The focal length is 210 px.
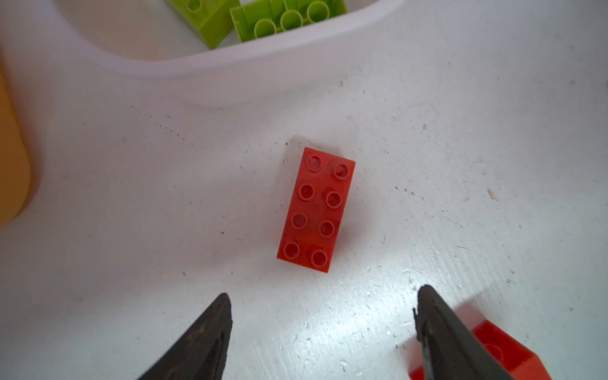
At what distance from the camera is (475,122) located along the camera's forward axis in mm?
145

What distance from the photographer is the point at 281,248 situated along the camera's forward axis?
0.407ft

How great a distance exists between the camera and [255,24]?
0.125 meters

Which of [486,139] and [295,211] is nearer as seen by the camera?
[295,211]

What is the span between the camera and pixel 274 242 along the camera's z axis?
5.63 inches

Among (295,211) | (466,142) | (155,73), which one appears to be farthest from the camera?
(466,142)

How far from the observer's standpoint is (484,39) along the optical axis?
0.146 meters

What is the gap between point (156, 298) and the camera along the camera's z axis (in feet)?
0.468

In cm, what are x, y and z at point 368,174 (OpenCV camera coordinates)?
(4.2, -0.8, 14.4)

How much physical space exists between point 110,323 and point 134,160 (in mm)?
103

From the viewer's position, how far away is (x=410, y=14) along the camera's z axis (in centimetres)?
14.7

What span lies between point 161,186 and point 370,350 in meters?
0.174

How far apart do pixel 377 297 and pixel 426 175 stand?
84mm

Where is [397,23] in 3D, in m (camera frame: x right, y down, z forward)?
(0.063, -0.105, 0.146)

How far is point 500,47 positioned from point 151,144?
0.247 meters

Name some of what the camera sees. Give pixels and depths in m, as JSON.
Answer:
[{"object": "red brick", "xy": [315, 210], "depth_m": 0.125}, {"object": "desk", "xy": [132, 198], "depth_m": 0.144}, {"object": "green-brick tub", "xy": [197, 72], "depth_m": 0.081}]

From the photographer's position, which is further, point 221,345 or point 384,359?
point 384,359

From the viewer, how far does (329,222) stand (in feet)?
0.396
